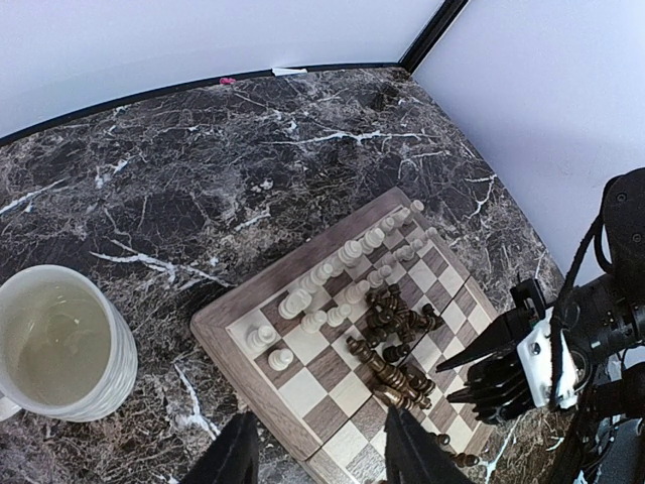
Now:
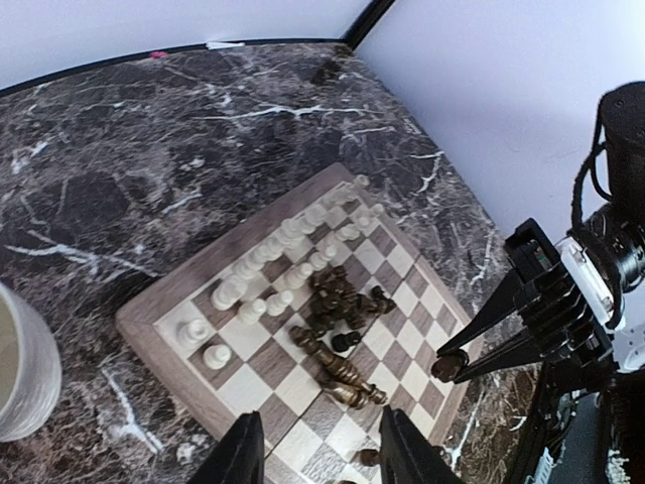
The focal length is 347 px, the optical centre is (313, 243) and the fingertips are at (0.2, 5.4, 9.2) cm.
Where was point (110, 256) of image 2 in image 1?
[187, 266]
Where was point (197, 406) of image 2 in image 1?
[258, 402]
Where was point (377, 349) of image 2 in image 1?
[424, 361]
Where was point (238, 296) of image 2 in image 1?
[302, 307]
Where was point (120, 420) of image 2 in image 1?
[187, 411]
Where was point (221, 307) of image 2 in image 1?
[286, 316]
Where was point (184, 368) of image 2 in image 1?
[251, 368]
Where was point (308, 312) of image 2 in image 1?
[364, 324]
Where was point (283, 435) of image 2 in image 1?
[333, 433]
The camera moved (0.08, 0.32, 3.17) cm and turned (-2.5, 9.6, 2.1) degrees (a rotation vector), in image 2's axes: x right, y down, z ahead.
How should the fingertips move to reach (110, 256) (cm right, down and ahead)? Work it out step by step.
Match in image 1: (187, 266)
Lens distortion: too large to triangulate
Depth: about 24.0 cm
Right of the camera: about -16.0 cm
Down from the camera: about 1.0 cm
Offset = (right, down, depth) - fingertips = (-16.0, 1.0, 24.0) - (0.2, 5.4, 9.2) = (-16.2, -4.4, 14.8) cm
If I closed now, would that point be between the fingertips? no
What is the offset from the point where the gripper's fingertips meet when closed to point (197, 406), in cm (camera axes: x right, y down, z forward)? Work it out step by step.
Match in image 1: (258, 402)
Lens distortion: too large to triangulate
Depth: about 20.4 cm
Right of the camera: about -7.8 cm
Down from the camera: about 10.8 cm
Offset = (right, down, depth) - fingertips = (-7.8, 10.8, 20.4) - (0.2, 5.4, 9.2) = (-8.0, 5.4, 11.2) cm
If I closed now, would that point be between the fingertips? no
